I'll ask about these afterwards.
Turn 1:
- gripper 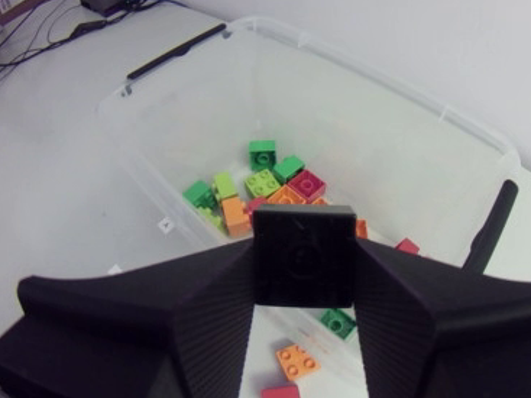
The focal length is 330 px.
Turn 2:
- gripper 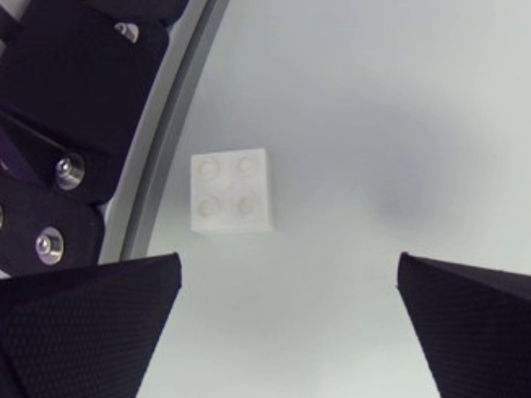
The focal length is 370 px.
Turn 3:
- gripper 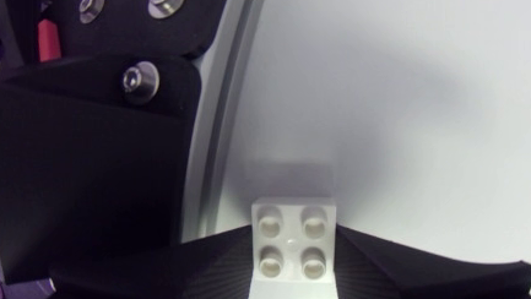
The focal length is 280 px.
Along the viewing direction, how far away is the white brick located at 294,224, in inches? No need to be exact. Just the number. 4
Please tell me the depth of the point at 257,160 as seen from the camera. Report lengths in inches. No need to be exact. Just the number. 5
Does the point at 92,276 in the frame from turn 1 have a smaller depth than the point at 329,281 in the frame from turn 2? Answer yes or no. No.
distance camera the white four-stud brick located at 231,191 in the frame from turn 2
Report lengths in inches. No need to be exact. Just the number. 6
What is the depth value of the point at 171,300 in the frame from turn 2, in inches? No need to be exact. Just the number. 4
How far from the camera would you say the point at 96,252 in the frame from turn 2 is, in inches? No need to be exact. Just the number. 5
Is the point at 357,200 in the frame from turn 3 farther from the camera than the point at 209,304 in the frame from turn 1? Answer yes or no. Yes.
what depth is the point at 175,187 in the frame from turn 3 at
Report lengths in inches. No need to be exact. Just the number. 3
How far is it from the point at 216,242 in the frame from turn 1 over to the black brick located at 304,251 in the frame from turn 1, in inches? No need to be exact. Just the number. 3
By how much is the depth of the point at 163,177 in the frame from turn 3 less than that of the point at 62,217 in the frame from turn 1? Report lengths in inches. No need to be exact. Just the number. 12
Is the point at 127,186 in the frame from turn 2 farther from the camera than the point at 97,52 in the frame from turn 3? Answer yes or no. Yes.
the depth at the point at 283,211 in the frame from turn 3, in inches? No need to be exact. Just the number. 4
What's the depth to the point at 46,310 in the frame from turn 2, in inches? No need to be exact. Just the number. 2
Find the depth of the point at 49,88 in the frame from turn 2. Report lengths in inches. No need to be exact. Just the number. 4
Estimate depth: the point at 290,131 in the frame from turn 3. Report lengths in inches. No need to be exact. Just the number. 5
